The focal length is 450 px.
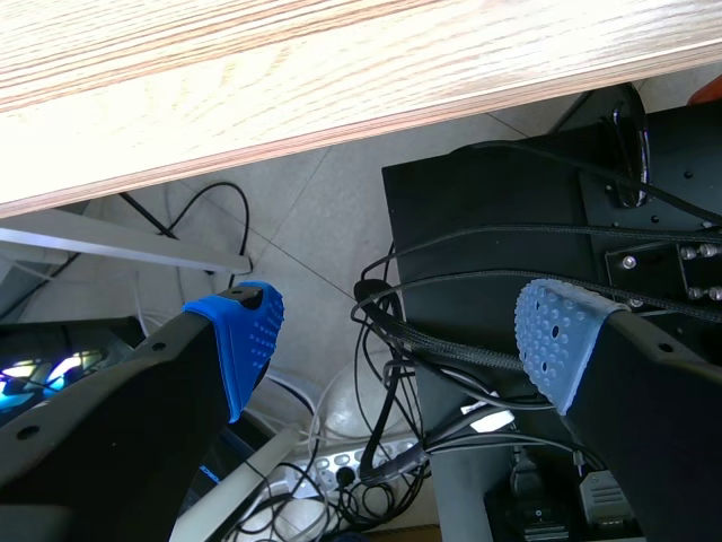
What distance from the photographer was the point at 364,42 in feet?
0.53

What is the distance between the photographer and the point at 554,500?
1.037 ft

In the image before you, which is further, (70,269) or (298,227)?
(70,269)

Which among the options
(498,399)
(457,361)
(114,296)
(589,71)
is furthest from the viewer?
(114,296)

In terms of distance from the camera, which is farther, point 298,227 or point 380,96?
point 298,227

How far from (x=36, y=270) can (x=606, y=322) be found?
3.965 ft

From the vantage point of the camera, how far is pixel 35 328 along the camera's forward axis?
2.537 ft

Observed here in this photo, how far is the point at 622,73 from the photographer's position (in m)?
0.15

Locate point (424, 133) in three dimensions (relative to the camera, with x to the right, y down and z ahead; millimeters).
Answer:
(121, -293, 889)

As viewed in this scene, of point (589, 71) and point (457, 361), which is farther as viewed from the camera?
point (457, 361)

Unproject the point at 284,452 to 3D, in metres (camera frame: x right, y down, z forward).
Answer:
(-0.142, 0.308, 0.790)

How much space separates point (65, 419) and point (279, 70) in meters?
0.14

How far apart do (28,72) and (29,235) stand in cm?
30.7

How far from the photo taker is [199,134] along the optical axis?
0.17 m

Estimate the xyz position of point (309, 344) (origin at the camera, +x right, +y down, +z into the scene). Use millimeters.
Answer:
(-113, 134, 919)

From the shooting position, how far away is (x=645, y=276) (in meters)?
0.34

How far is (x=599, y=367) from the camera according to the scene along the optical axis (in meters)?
0.10

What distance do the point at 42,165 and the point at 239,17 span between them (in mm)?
100

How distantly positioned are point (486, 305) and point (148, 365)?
32.6cm

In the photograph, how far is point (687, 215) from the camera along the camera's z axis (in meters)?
0.34

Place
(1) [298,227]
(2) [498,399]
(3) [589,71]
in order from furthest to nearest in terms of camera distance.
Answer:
1. (1) [298,227]
2. (2) [498,399]
3. (3) [589,71]

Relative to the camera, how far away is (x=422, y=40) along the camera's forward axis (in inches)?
6.22

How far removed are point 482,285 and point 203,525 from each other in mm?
430
